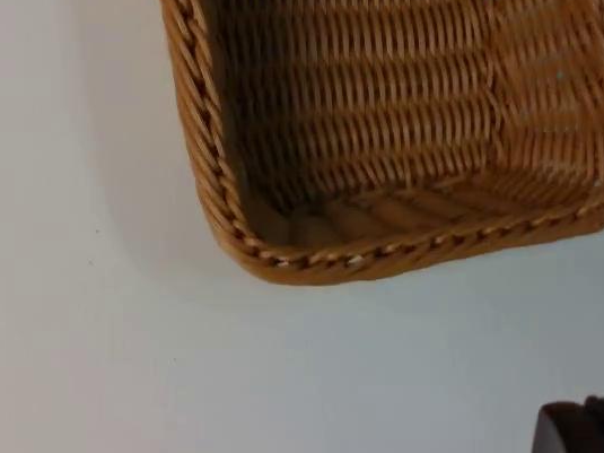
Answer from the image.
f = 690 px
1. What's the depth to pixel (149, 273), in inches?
The depth is 12.2 inches.
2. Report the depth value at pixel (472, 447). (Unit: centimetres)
It's 35.2 centimetres away.
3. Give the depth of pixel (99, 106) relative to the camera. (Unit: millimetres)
About 309 millimetres from the camera.
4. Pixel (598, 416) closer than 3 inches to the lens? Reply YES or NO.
NO
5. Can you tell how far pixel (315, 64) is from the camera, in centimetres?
The camera is 34.1 centimetres from pixel (315, 64).
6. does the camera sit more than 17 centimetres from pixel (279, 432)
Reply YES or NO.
YES
